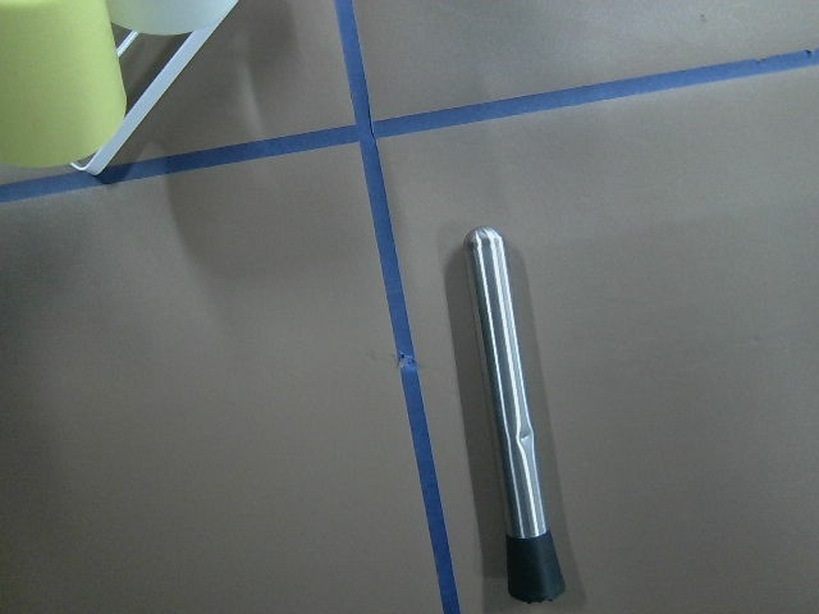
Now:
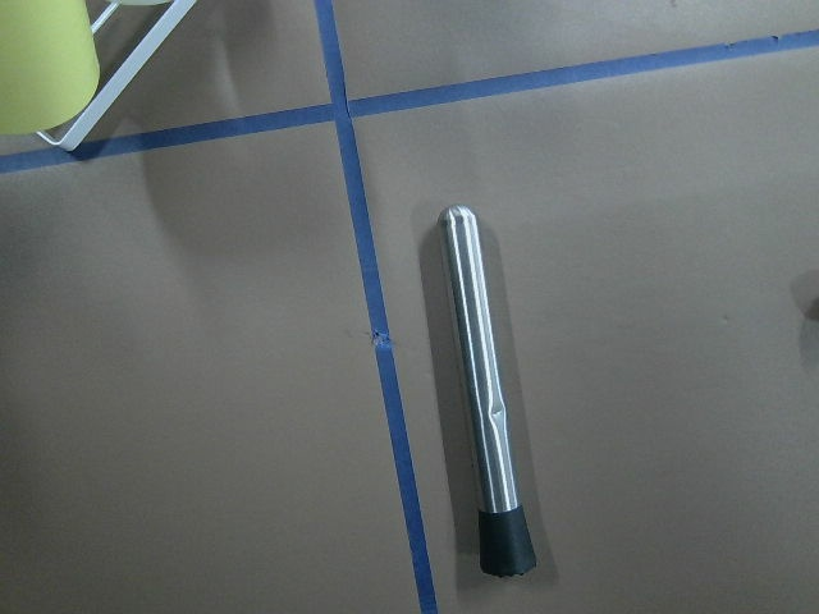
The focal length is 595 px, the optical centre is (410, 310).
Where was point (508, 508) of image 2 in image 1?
[536, 533]
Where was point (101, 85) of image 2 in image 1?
[127, 112]
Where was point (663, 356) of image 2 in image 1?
[692, 377]
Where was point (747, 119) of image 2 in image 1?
[779, 136]
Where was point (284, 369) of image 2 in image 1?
[309, 391]
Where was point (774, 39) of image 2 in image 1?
[807, 53]
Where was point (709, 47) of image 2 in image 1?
[739, 63]
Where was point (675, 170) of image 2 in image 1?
[704, 189]
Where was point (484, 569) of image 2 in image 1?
[512, 594]
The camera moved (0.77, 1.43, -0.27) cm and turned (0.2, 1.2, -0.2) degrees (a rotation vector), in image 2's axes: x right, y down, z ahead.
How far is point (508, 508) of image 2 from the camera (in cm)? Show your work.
Same point in image 1: (536, 533)
Lens distortion: small
Corrected for the turn = (536, 533) rotated by (-0.2, -1.2, 0.2) degrees = (522, 535)
Shift in y = 535 − 508 = 27 px
Pixels from centre = 535 − 310 = 225 px
Depth = (focal length × move down − pixels from centre × move ahead) ÷ shift = (595 × 1.43 − 225 × (-0.27)) ÷ 27 = (850.85 − (-60.75)) ÷ 27 = 911.6 ÷ 27 = 33.8 cm
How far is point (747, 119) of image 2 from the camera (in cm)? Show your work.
Same point in image 1: (779, 136)
Lens distortion: small
Corrected for the turn = (779, 136) rotated by (-0.2, -1.2, 0.2) degrees = (762, 142)
Shift in y = 142 − 119 = 23 px
Pixels from centre = 142 − 310 = -168 px
Depth = (focal length × move down − pixels from centre × move ahead) ÷ shift = (595 × 1.43 − (-168) × (-0.27)) ÷ 23 = (850.85 − 45.36) ÷ 23 = 805.49 ÷ 23 = 35.0 cm
